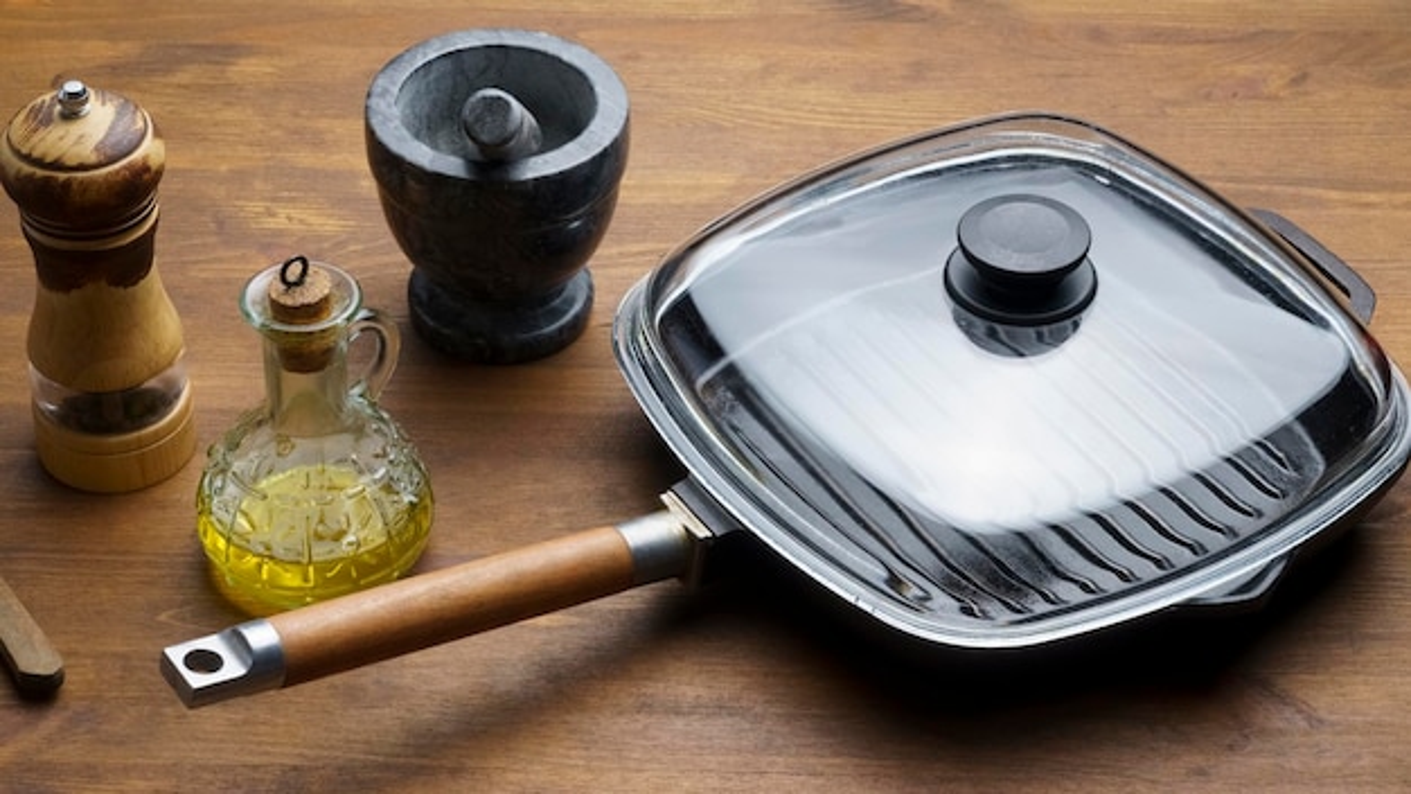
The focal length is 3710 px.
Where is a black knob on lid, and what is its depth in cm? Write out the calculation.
Pixel: (1022, 260)
Edges: (952, 256), (1092, 265)
Apparent span = √((1092 - 952)² + (265 - 256)²) = 140 px
Physical span ≈ 5.3 cm
Distance from the camera = focal length × physical span / apparent span = 3710 × 5.3 / 140 = 140.4 cm
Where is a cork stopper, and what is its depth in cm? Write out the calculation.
Pixel: (303, 310)
Edges: (298, 258), (309, 371)
Apparent span = √((309 - 298)² + (371 - 258)²) = 114 px
Physical span ≈ 4.1 cm
Distance from the camera = focal length × physical span / apparent span = 3710 × 4.1 / 114 = 133.4 cm
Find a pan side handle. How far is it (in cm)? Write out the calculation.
Pixel: (424, 612)
Edges: (167, 680), (690, 540)
Apparent span = √((690 - 167)² + (680 - 540)²) = 541 px
Physical span ≈ 19.4 cm
Distance from the camera = focal length × physical span / apparent span = 3710 × 19.4 / 541 = 133.0 cm
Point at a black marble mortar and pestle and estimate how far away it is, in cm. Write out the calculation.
Pixel: (499, 186)
Edges: (494, 30), (503, 362)
Apparent span = √((503 - 494)² + (362 - 30)²) = 332 px
Physical span ≈ 13.0 cm
Distance from the camera = focal length × physical span / apparent span = 3710 × 13.0 / 332 = 145.3 cm
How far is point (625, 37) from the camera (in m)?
1.672
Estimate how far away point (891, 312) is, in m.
1.428
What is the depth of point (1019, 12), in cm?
169.9
